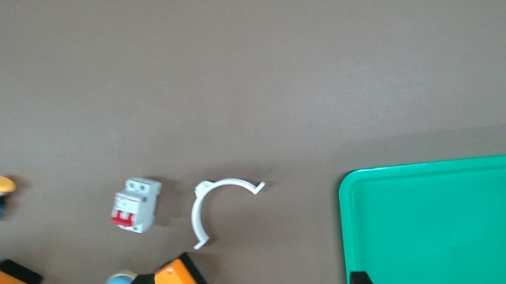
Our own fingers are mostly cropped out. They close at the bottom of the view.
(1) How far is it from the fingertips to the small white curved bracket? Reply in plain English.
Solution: 37.0 cm from the fingertips.
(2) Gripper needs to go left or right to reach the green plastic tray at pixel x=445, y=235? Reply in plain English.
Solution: Right for the green plastic tray.
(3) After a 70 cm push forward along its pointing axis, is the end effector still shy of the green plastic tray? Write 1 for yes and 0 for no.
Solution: 0
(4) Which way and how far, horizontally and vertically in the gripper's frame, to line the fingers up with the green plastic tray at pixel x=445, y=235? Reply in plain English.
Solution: Go 27.7 cm right and 9.8 cm down.
